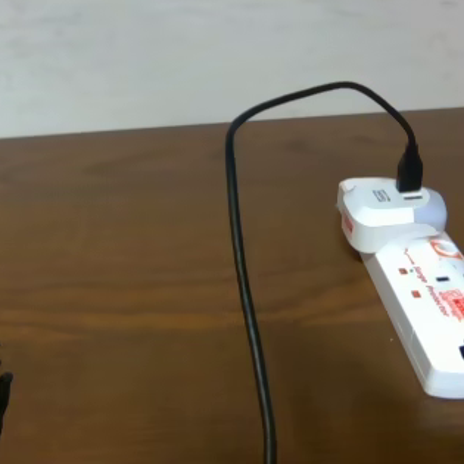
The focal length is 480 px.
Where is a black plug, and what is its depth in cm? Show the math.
Location: (410, 162)
Opposite edges: (409, 145), (409, 192)
Size in pixels = 192 - 145 = 47 px
Actual size ≈ 3.4 cm
Distance from the camera = focal length · actual size / size in pixels = 480 · 3.4 / 47 = 34.7 cm
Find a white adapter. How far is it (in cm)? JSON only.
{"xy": [436, 296], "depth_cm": 30.1}
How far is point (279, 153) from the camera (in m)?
0.544
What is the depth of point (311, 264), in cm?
37.5
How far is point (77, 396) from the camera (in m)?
0.284
